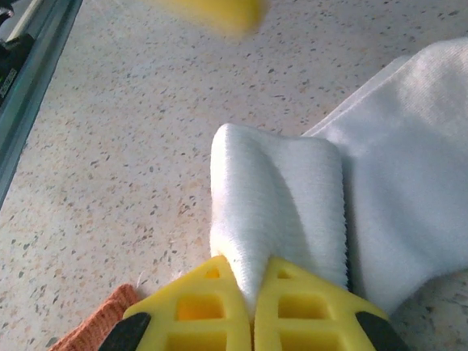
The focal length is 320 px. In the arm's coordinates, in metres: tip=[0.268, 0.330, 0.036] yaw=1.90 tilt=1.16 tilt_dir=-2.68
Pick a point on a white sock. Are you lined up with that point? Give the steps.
White sock: at (424, 172)
Where the gripper would land if lowered vertically: (252, 277)
Offset right in the image ≈ 0.062 m
Offset up in the image ≈ 0.039 m
Image right, in the arm's axes = (cos(yaw), sin(yaw)) = (cos(1.90), sin(1.90)) = (-0.323, 0.946)
Image up, in the arm's axes = (-sin(yaw), cos(yaw)) = (-0.946, -0.323)
Move = offset right · image right + offset up · image up = 0.062 · (-0.323, 0.946) + 0.039 · (-0.946, -0.323) = (-0.057, 0.046) m
New position = tip + move = (0.268, 0.330) + (-0.057, 0.046) = (0.211, 0.376) m
Distance to move = √((-0.057)² + 0.046²) = 0.073 m
Lined up (within 0.02 m)? 0.073 ≥ 0.02, so no
